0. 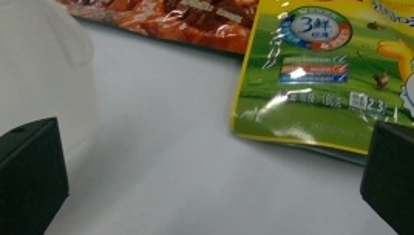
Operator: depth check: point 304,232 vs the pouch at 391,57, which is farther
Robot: the pouch at 391,57
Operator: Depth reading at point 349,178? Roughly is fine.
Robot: 171 millimetres
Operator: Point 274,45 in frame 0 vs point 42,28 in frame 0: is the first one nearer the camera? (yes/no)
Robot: no
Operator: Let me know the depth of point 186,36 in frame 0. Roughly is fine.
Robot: 222 millimetres
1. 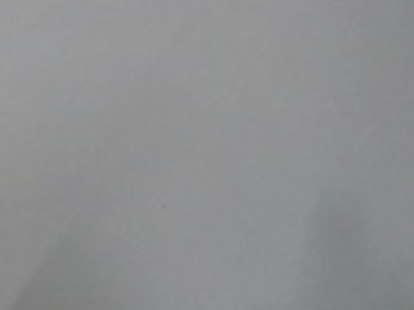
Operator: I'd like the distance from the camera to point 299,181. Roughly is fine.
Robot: 144 millimetres
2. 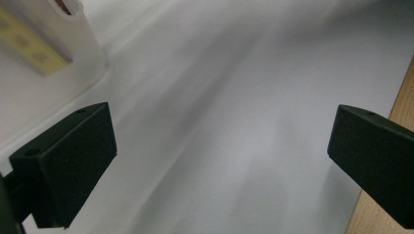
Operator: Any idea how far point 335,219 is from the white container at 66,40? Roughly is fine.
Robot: 179 millimetres
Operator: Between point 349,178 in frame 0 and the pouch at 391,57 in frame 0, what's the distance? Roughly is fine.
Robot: 71 millimetres
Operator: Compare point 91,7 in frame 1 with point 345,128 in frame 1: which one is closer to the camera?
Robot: point 345,128 in frame 1
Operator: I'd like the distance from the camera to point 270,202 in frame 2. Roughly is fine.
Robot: 114 millimetres
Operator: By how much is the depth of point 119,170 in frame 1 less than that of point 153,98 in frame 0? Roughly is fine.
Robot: 52 millimetres
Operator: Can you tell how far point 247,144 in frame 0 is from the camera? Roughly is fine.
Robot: 181 millimetres
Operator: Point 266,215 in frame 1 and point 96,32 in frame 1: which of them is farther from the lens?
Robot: point 96,32 in frame 1
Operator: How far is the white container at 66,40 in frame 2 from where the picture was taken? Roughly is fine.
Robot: 135 millimetres
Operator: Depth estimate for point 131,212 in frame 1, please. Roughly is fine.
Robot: 138 millimetres
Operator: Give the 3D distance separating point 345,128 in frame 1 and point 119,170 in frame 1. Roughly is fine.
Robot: 54 millimetres
